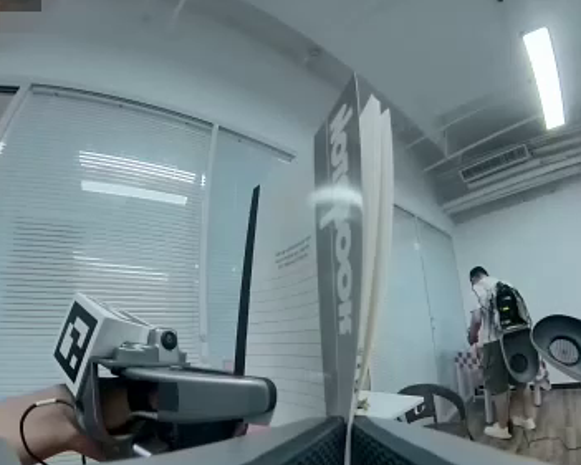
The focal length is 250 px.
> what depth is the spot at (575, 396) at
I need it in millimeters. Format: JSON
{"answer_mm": 1186}
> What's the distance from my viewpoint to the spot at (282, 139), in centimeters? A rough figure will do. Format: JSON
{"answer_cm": 187}
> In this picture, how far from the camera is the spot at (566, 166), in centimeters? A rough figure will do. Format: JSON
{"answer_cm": 190}
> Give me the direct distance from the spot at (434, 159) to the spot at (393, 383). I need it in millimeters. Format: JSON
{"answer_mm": 3083}
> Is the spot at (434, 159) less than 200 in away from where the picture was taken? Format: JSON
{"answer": true}
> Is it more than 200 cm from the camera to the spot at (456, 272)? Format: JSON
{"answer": true}
